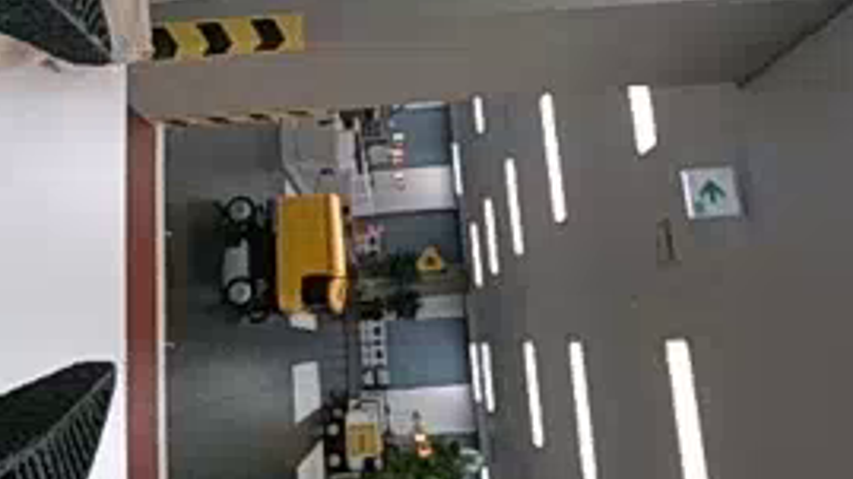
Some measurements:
the yellow vehicle width across ... 0.41 m
the yellow vehicle length estimate ... 0.72 m
